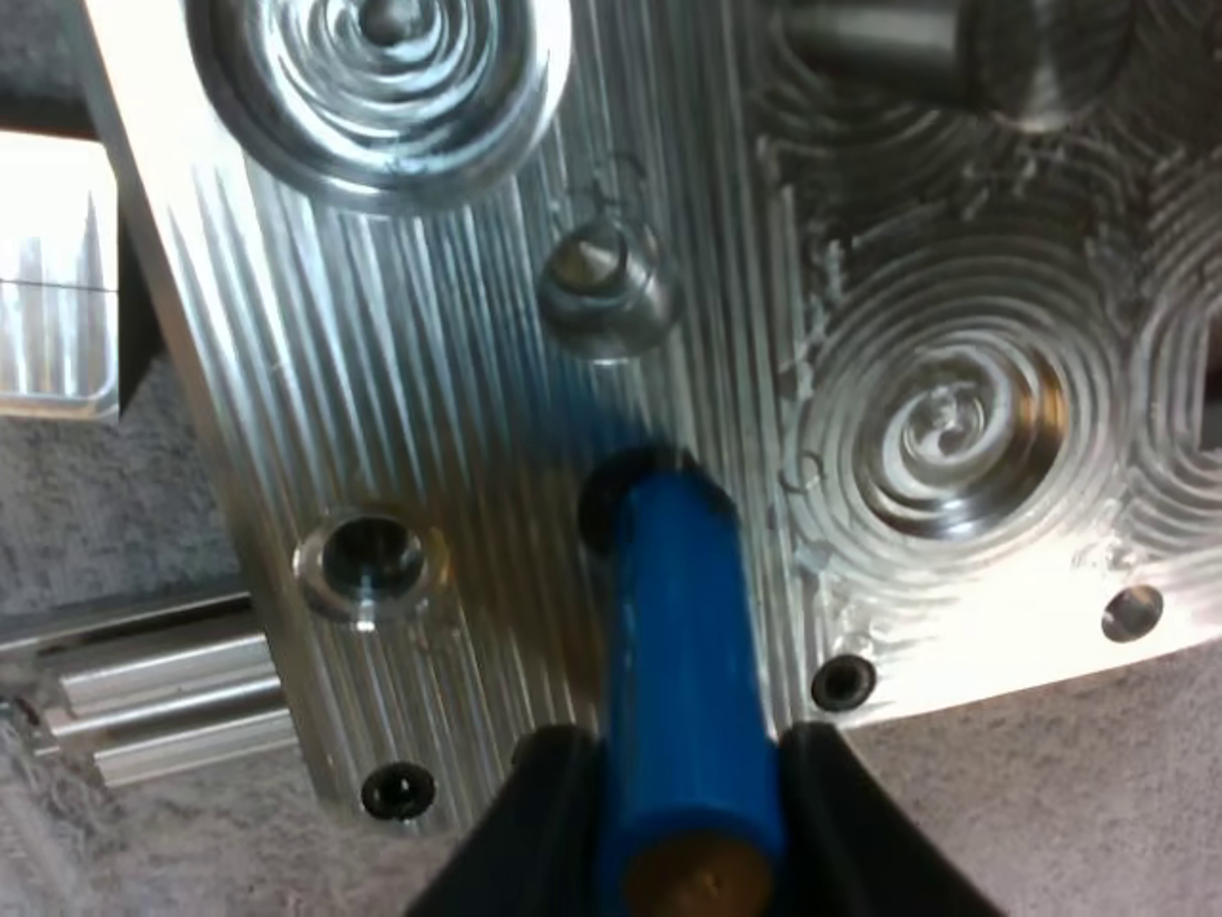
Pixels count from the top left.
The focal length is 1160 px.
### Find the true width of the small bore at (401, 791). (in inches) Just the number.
0.4

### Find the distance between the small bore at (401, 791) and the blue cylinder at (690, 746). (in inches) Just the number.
3.0

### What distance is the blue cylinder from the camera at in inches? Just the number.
4.2

